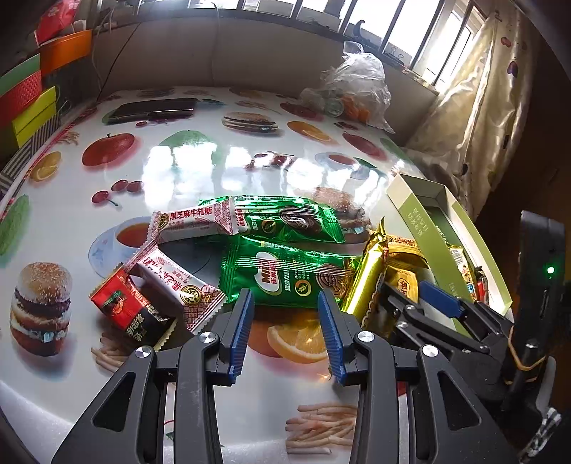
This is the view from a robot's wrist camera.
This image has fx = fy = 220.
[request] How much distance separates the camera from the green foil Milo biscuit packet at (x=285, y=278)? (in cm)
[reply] Looks like 15.3 centimetres.
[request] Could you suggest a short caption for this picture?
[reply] Robot grippers at a snack-covered table
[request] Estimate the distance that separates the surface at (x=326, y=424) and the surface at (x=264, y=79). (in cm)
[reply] Approximately 64.8 centimetres.
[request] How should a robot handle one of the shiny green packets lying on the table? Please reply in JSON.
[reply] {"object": "shiny green packet", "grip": "gentle pinch across the narrow side", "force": "light", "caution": "avoid crushing the contents or tearing the wrapper"}
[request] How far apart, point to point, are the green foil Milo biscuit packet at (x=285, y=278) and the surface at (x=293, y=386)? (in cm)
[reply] Close to 7.6 centimetres.
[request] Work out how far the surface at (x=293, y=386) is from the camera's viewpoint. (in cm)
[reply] Around 12.0 centimetres.
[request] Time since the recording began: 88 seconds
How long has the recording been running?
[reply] The recording has been running for 88 seconds.
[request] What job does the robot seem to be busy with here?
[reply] Sorting or packing wrapped snacks
